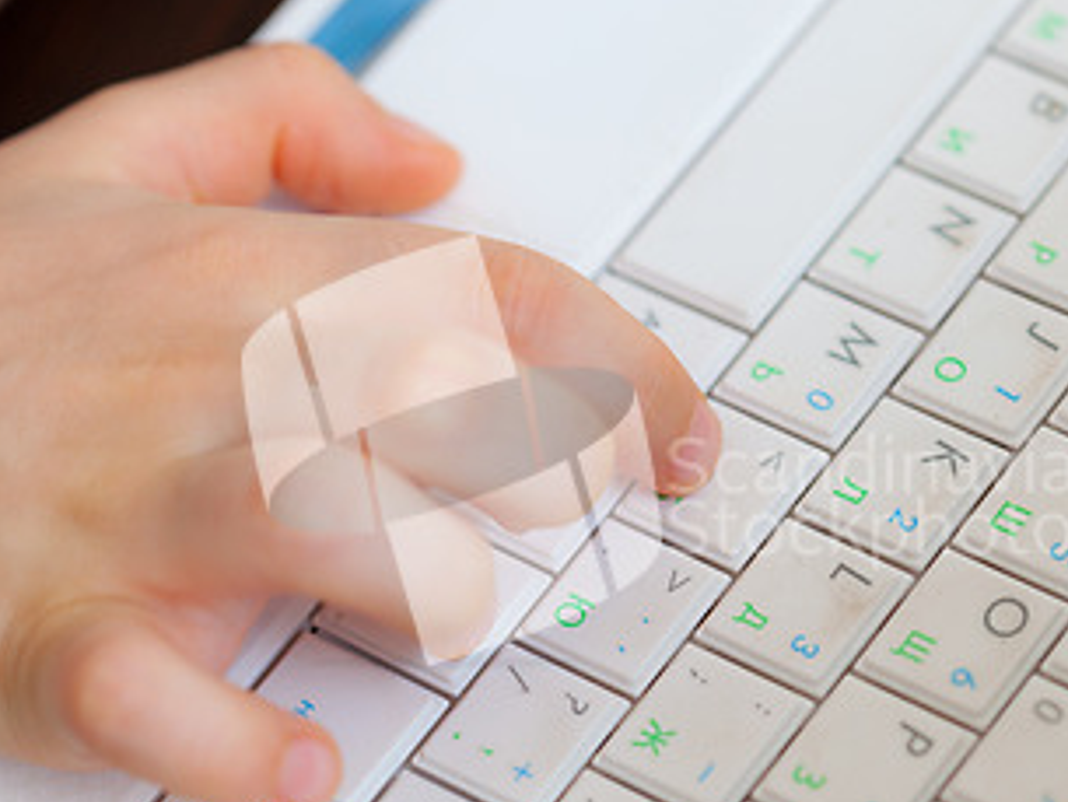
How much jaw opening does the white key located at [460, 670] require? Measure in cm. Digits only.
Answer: 1.3
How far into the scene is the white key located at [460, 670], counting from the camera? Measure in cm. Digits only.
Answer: 29.4
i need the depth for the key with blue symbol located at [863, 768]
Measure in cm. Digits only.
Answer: 28.4
